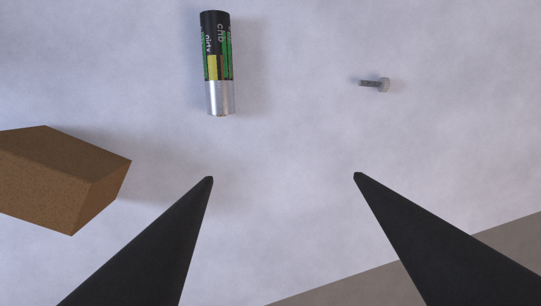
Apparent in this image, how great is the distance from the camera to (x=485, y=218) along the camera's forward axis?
270 mm

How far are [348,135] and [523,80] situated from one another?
0.171 meters

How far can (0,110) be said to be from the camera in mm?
194

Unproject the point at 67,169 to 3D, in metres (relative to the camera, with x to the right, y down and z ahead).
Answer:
(-0.115, 0.010, 0.154)

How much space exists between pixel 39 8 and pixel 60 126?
81 mm

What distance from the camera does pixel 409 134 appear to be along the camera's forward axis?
0.241m

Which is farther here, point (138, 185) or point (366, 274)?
point (366, 274)

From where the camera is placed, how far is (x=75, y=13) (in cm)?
18.9

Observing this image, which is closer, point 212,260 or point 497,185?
point 212,260

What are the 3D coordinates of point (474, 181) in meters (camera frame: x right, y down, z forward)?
(0.195, 0.027, 0.260)

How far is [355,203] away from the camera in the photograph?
247 millimetres

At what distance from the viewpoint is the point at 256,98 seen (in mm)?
217

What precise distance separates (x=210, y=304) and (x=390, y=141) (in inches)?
8.54

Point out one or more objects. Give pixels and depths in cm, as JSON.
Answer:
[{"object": "box", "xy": [56, 178], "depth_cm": 14.9}, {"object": "battery", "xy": [217, 62], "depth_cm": 18.8}, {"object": "bolt", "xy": [378, 84], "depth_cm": 22.0}]

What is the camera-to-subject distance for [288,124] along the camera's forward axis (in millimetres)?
225

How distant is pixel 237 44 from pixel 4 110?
173 millimetres

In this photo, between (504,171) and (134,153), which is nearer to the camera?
(134,153)

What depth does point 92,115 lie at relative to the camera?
0.665ft
